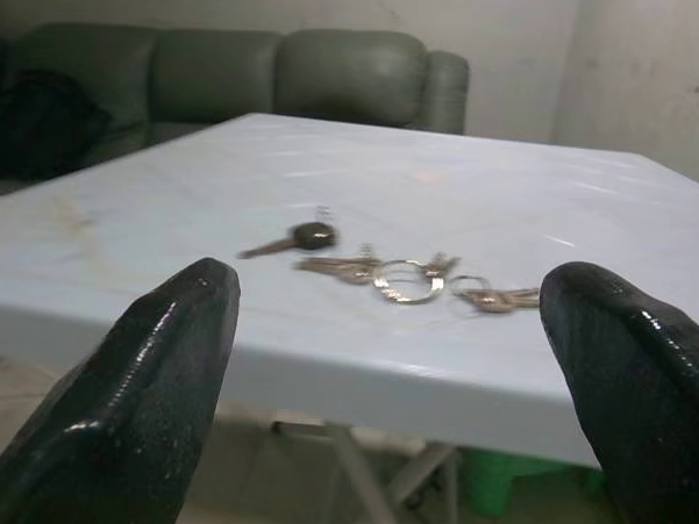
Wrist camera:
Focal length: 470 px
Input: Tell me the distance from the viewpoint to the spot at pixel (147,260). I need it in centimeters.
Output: Its depth is about 33.4 cm.
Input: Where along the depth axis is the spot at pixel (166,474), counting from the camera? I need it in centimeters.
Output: Approximately 6.9 cm.
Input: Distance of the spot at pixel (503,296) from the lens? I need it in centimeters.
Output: Roughly 31.1 cm.
